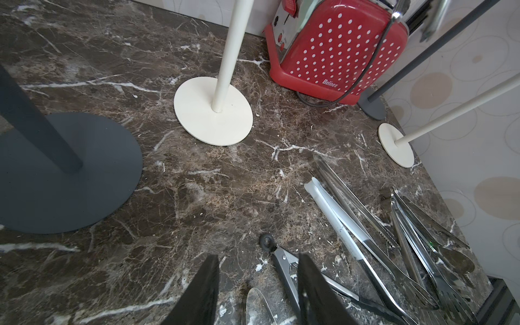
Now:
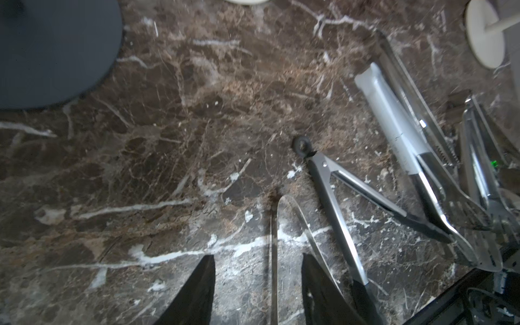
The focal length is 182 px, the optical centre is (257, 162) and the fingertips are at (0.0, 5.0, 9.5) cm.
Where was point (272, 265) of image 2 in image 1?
out of view
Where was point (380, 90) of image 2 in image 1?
[321, 195]
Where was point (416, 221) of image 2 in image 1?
[369, 305]
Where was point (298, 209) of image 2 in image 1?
[265, 302]
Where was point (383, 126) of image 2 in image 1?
[329, 221]
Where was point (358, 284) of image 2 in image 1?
out of view
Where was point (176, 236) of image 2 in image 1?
out of view
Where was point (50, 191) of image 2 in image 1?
[63, 298]
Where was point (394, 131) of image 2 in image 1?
[337, 225]
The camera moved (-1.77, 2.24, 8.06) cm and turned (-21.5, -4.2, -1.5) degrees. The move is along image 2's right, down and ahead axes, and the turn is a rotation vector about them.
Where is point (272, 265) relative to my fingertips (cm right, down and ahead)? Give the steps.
In image 1: out of view, so can't triangulate
Depth ≈ 18.5 cm
Right of the camera ≈ 1.5 cm
Down from the camera ≈ 9.9 cm
Offset = (right, down, depth) − fingertips = (1.5, 9.9, 18.5) − (0.0, 5.0, 9.5) = (1.5, 4.9, 9.0) cm
Is that point where the fingertips would close? no
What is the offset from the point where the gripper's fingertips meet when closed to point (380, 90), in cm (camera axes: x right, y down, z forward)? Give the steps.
In image 1: (321, 195)
Lens distortion: small
Without the rotation = (321, 195) rotated by (21.5, 4.2, 1.5) degrees = (337, 128)
Shift in x = 337 − 380 = -43 px
Pixels from centre = 337 − 257 = 80 px
Depth = (focal length × move right − pixels from centre × move ahead) / shift = (182 × (-1.77) − 80 × 8.06) / (-43) = (-322.14 − 644.8) / (-43) = -966.94 / (-43) = 22.5 cm
Right of the camera ≈ 15.2 cm
Down from the camera ≈ -8.4 cm
Offset = (right, down, depth) − fingertips = (15.2, -8.4, 22.5) − (0.0, 5.0, 9.5) = (15.2, -13.4, 13.0) cm
Is that point where the fingertips would close? no
